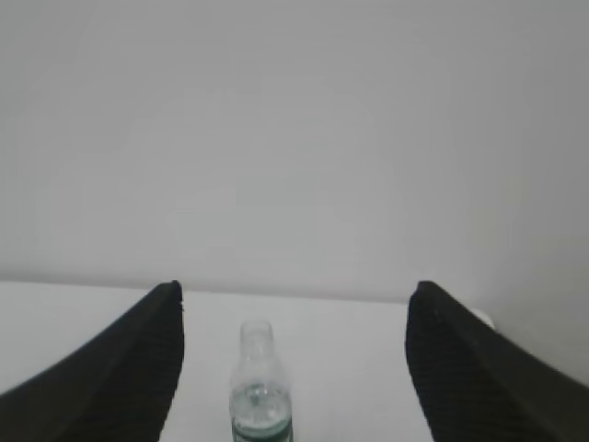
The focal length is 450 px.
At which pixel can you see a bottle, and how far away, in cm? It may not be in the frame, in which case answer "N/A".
(259, 391), 40.7 centimetres
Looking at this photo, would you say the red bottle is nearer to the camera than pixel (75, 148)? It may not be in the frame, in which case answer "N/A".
N/A
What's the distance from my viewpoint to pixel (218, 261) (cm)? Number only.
75.0
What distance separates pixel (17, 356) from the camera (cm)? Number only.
61.1
